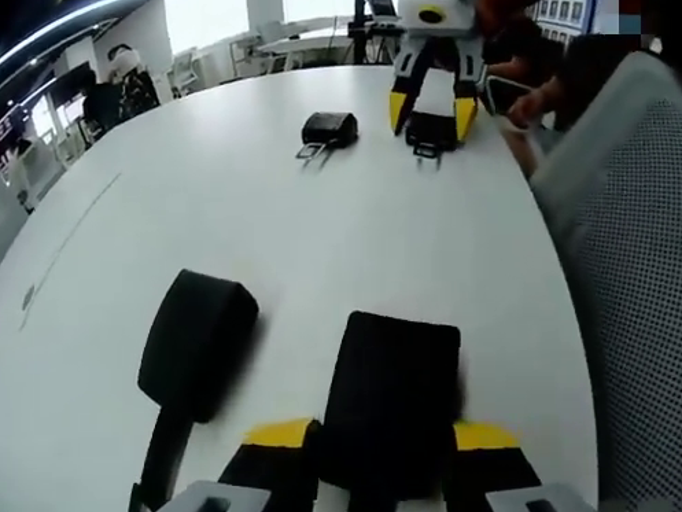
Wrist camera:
<question>Between the surface at (467, 420) and the surface at (568, 132), which is nearer the lens?</question>
<answer>The surface at (467, 420)</answer>
<question>For this image, determine the depth of the surface at (557, 422).</question>
<answer>9.8 cm</answer>
<question>what is distance between the surface at (168, 433) and the surface at (427, 110)</question>
<answer>42.5 cm</answer>
<question>Is it the surface at (427, 110) or the surface at (168, 433) that's farther from the camera?</question>
<answer>The surface at (427, 110)</answer>
<question>Give me the direct distance from the surface at (568, 132) to the surface at (275, 287).</question>
<answer>28.0 cm</answer>
<question>How far is the surface at (572, 136) from where the picture was taken?</question>
<answer>18.2 cm</answer>
<question>Could you check if the surface at (275, 287) is closer to the camera than 30 cm? True or false?</question>
<answer>True</answer>
<question>how far between the surface at (557, 422) and the surface at (467, 420)</question>
<answer>5.2 cm</answer>
